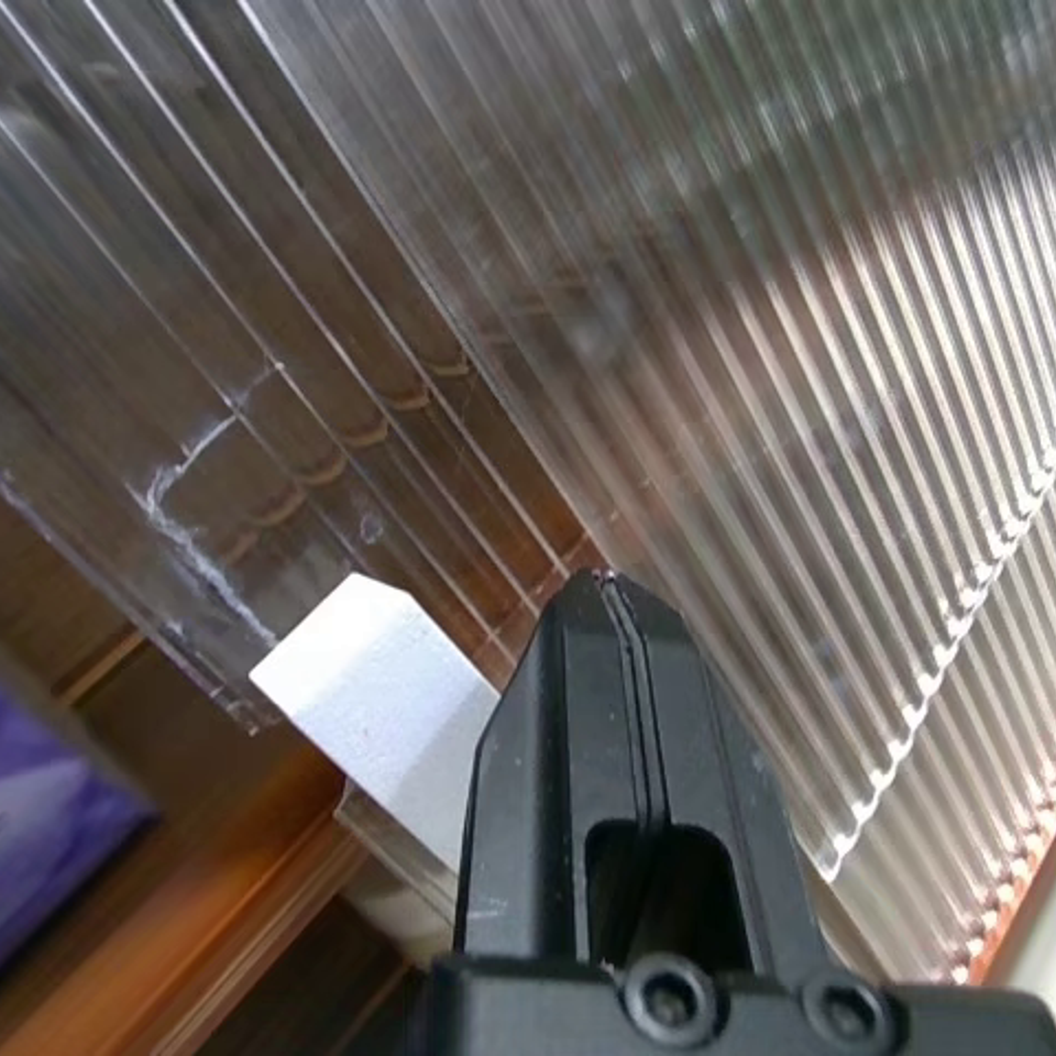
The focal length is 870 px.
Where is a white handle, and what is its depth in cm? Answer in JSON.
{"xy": [375, 685], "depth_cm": 8.5}
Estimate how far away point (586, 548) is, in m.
0.132
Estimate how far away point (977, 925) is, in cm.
21.7
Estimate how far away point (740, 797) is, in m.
0.070
